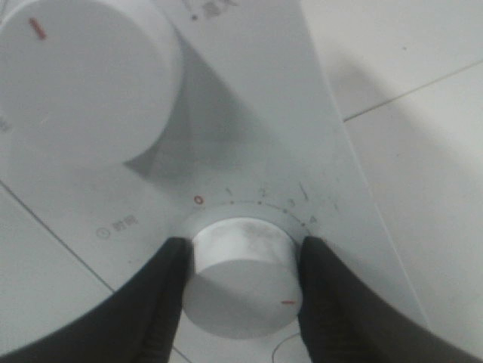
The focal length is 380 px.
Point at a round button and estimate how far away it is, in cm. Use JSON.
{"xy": [242, 295], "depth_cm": 10.6}
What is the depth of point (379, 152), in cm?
30.8
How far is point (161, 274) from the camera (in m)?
0.094
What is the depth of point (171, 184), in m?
0.106
